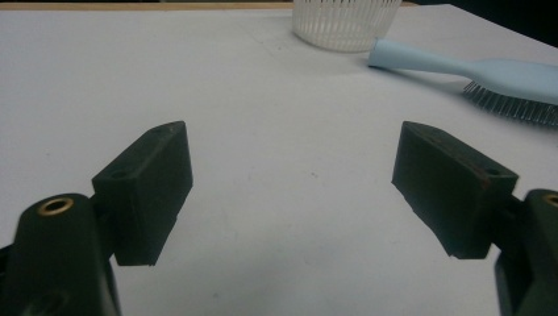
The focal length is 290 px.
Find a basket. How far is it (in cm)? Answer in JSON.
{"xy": [345, 23], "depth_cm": 31.7}
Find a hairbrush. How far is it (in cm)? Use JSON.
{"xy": [486, 73], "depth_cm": 27.4}
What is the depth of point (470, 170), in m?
0.074
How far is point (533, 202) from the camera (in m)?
0.066
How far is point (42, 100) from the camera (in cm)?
19.6
